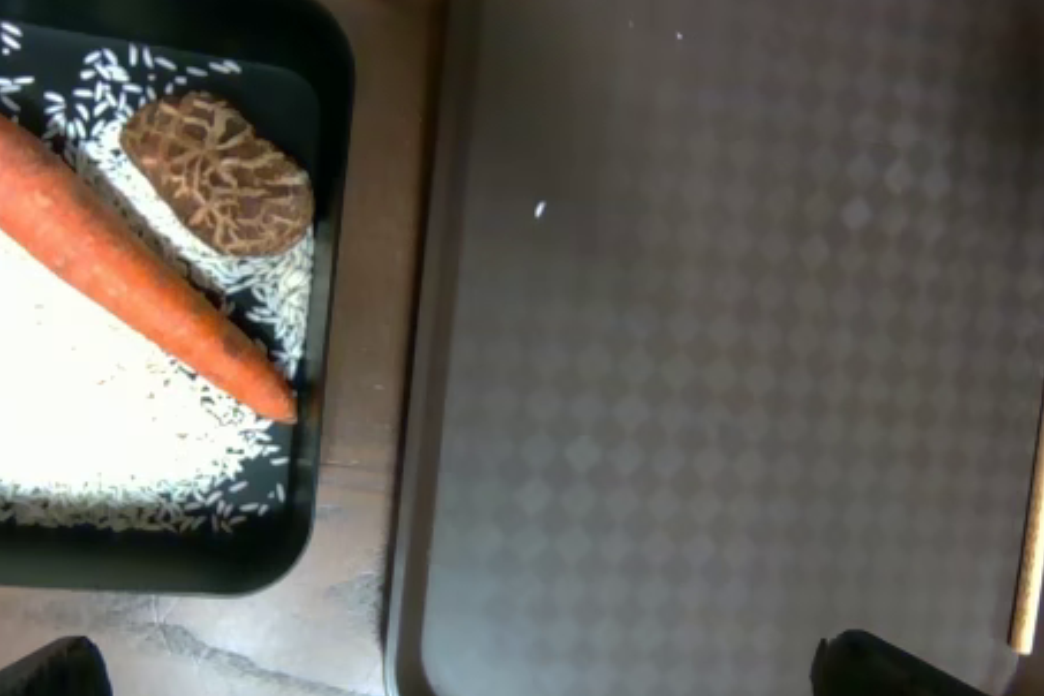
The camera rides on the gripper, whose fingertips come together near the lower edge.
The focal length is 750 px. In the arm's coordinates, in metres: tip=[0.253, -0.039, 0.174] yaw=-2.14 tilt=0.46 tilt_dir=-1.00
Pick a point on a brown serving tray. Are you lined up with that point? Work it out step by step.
Brown serving tray: pixel (743, 305)
Spot straight below the gripper: (360, 479)
Offset right in the image ≈ 0.151 m
Offset up in the image ≈ 0.067 m
Image right, in the arm's axes = (cos(yaw), sin(yaw)) = (cos(-2.14), sin(-2.14)) = (-0.539, -0.842)
Image up, in the arm's axes = (-sin(yaw), cos(yaw)) = (0.842, -0.539)
Move = offset right * image right + offset up * image up = 0.151 * (-0.539, -0.842) + 0.067 * (0.842, -0.539) = (-0.025, -0.163) m
Goal = tip + move = (0.253, -0.039) + (-0.025, -0.163) = (0.228, -0.202) m
Length of the move = sqrt((-0.025)^2 + (-0.163)^2) = 0.165 m
Lined up (within 0.02 m)? 0.165 >= 0.02, so no
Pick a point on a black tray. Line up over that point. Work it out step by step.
Black tray: pixel (270, 31)
Spot straight below the gripper: (360, 479)
Offset right in the image ≈ -0.031 m
Offset up in the image ≈ 0.152 m
Image right, in the arm's axes = (cos(yaw), sin(yaw)) = (cos(-2.14), sin(-2.14)) = (-0.539, -0.842)
Image up, in the arm's axes = (-sin(yaw), cos(yaw)) = (0.842, -0.539)
Move = offset right * image right + offset up * image up = -0.031 * (-0.539, -0.842) + 0.152 * (0.842, -0.539) = (0.145, -0.056) m
Goal = tip + move = (0.253, -0.039) + (0.145, -0.056) = (0.398, -0.095) m
Length of the move = sqrt(0.145^2 + (-0.056)^2) = 0.155 m
Already lined up (within 0.02 m)? 0.155 >= 0.02, so no
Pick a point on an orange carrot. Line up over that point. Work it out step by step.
Orange carrot: pixel (14, 180)
Spot straight below the gripper: (360, 479)
Offset right in the image ≈ -0.105 m
Offset up in the image ≈ 0.095 m
Image right, in the arm's axes = (cos(yaw), sin(yaw)) = (cos(-2.14), sin(-2.14)) = (-0.539, -0.842)
Image up, in the arm's axes = (-sin(yaw), cos(yaw)) = (0.842, -0.539)
Move = offset right * image right + offset up * image up = -0.105 * (-0.539, -0.842) + 0.095 * (0.842, -0.539) = (0.137, 0.037) m
Goal = tip + move = (0.253, -0.039) + (0.137, 0.037) = (0.390, -0.002) m
Length of the move = sqrt(0.137^2 + 0.037^2) = 0.142 m
Already lined up (within 0.02 m)? 0.142 >= 0.02, so no
